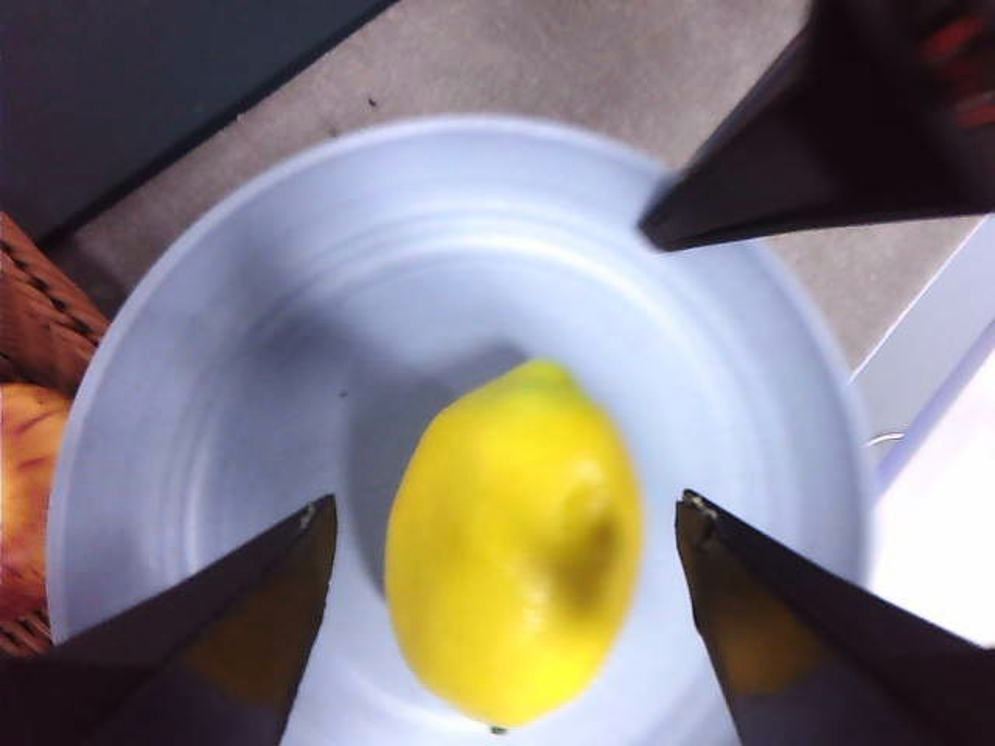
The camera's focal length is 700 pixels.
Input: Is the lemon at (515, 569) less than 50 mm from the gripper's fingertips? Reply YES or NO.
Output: YES
